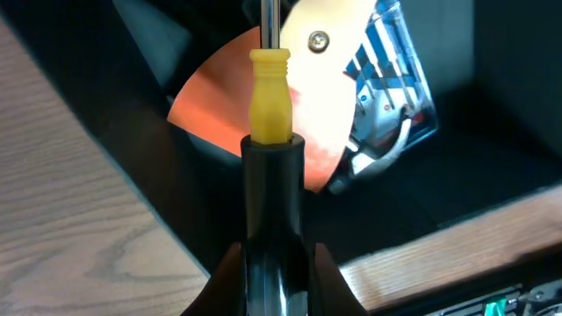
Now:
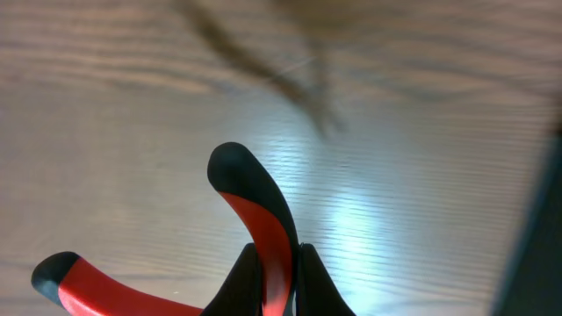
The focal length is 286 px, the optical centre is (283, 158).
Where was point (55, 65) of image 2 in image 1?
out of view
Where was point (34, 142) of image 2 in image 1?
out of view
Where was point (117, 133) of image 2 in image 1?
out of view
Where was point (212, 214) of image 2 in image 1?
out of view
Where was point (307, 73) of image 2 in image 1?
out of view
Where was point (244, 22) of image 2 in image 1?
out of view
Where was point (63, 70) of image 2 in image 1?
out of view
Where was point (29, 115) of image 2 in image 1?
out of view
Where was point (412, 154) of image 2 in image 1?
out of view
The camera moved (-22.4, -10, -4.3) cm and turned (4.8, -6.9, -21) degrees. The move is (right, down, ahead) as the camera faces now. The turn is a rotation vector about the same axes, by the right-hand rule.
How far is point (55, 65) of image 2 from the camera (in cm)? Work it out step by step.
Same point in image 1: out of view, so can't triangulate
Estimated depth ≈ 21.0 cm
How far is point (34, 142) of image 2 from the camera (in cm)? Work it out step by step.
Same point in image 1: out of view, so can't triangulate
Estimated depth ≈ 23.8 cm
